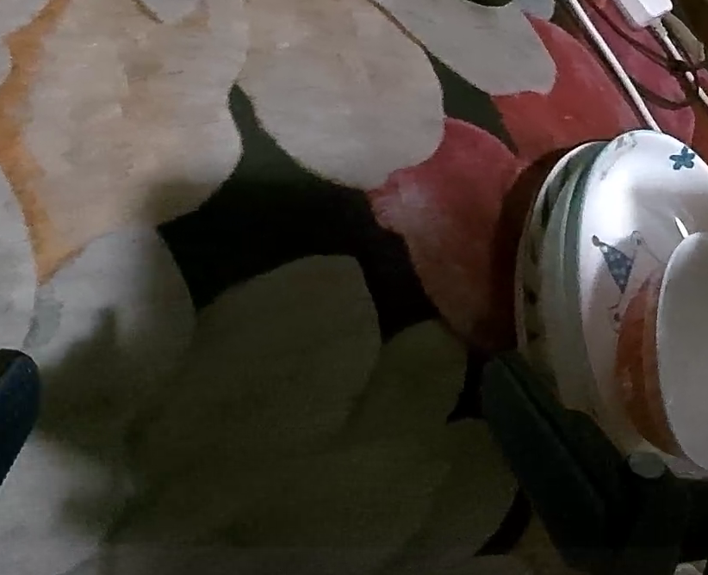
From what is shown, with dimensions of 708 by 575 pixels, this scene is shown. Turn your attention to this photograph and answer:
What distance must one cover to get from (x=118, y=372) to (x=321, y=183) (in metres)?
0.11

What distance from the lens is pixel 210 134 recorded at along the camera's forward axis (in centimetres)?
20.4

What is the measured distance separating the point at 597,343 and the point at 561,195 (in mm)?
71

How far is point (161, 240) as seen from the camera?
0.19 m

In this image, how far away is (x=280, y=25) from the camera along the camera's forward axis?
0.23m

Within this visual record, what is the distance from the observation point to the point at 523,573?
22.4cm

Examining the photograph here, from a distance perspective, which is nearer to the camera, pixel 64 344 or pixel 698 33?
pixel 64 344

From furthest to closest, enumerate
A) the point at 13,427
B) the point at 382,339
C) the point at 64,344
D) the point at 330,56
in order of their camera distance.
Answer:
the point at 330,56
the point at 382,339
the point at 64,344
the point at 13,427

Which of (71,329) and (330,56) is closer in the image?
(71,329)

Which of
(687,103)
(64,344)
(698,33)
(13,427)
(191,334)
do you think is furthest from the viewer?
(698,33)

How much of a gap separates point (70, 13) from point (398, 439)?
0.23m

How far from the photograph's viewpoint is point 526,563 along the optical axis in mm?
226

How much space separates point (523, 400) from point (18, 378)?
0.10 meters

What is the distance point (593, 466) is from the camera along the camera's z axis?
0.265ft

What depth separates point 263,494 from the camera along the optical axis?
0.18 m

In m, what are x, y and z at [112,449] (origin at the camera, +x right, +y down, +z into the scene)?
(-0.081, 0.060, 0.166)

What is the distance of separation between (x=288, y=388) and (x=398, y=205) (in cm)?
9.4

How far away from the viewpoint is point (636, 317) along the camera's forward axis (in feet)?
0.67

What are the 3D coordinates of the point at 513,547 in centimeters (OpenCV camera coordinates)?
(7.9, 12.5, 22.5)

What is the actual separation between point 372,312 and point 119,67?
148mm

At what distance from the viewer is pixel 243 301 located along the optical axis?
0.643 feet

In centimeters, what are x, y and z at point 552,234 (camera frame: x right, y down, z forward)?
(8.5, -2.0, 21.4)

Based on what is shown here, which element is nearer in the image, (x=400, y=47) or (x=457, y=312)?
(x=457, y=312)
